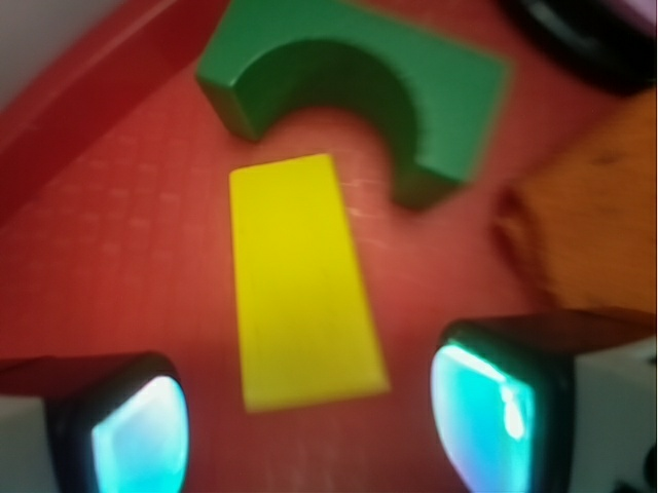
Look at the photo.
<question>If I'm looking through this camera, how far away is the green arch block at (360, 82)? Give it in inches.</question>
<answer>Approx. 3.1 in.</answer>
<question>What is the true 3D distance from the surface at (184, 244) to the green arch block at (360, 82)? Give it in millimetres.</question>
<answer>Approx. 62 mm.</answer>
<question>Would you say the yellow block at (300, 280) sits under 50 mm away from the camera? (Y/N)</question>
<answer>N.</answer>
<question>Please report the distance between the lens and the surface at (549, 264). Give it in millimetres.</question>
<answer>Approx. 79 mm.</answer>
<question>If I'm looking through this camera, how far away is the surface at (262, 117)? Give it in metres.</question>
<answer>Approx. 0.087 m.</answer>
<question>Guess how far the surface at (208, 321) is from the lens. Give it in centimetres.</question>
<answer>Approx. 9.2 cm.</answer>
